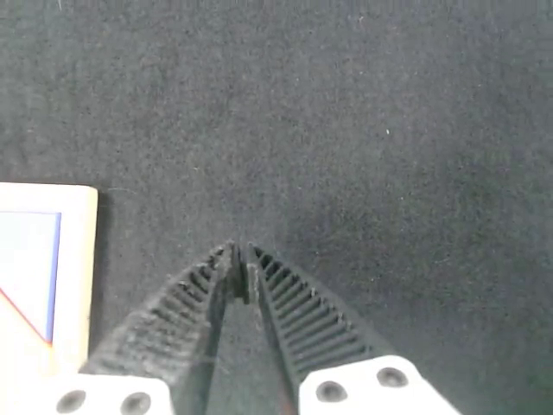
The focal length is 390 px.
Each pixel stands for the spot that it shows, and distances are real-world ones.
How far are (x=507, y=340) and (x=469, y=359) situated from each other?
17mm

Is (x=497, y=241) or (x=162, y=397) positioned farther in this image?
(x=497, y=241)

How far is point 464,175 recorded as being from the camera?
158mm

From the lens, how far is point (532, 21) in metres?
0.16

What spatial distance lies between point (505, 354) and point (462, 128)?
90 millimetres

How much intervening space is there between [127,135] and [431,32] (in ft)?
0.43

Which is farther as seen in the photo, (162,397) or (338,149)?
(338,149)

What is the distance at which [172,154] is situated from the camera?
16.0 centimetres

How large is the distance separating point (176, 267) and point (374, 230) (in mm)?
80

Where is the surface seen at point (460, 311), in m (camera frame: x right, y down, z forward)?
(0.074, 0.043, 0.155)

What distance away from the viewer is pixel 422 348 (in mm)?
154

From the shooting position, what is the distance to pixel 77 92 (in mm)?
162

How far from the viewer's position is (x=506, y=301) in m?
0.15

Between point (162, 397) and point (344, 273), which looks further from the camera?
point (344, 273)

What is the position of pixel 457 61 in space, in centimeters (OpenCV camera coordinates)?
(7.6, -5.7, 16.1)

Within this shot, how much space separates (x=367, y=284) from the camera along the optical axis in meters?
0.15

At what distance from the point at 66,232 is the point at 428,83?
15.6cm

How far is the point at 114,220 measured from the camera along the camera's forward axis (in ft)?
0.52

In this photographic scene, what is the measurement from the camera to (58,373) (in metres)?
0.15

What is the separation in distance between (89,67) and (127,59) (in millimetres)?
16

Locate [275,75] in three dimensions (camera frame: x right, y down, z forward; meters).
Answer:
(0.002, -0.052, 0.162)
